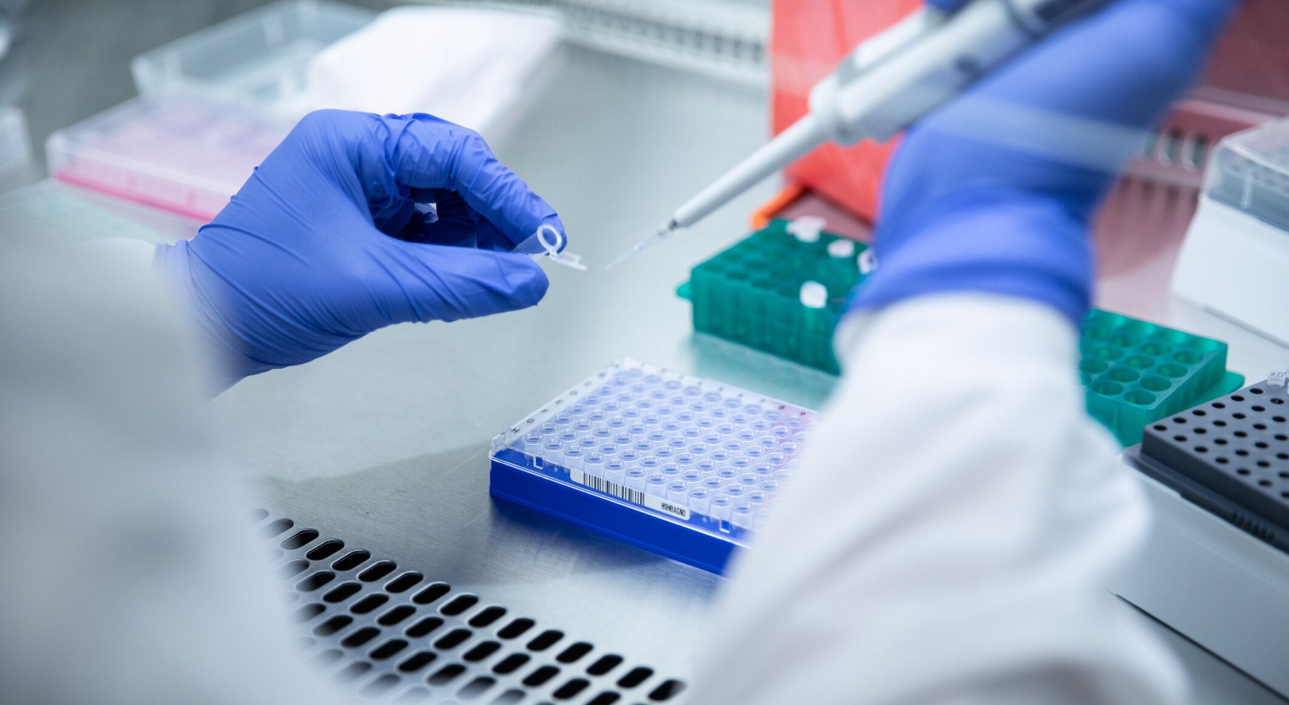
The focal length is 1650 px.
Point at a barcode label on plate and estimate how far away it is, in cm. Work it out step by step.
Pixel: (629, 493)
Opposite edges: (569, 473), (688, 514)
Size in pixels = sqrt((688 - 569)^2 + (514 - 473)^2) = 126 px
Physical size ≈ 4.6 cm
Distance = focal length * physical size / size in pixels = 1650 * 4.6 / 126 = 60.2 cm
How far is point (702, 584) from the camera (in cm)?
59.0
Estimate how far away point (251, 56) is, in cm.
103.4
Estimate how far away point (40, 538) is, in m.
0.431
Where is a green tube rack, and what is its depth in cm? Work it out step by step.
Pixel: (804, 333)
Opposite edges: (693, 279), (1238, 387)
Size in pixels = sqrt((1238 - 693)^2 + (387 - 279)^2) = 556 px
Physical size ≈ 23.9 cm
Distance = focal length * physical size / size in pixels = 1650 * 23.9 / 556 = 70.9 cm
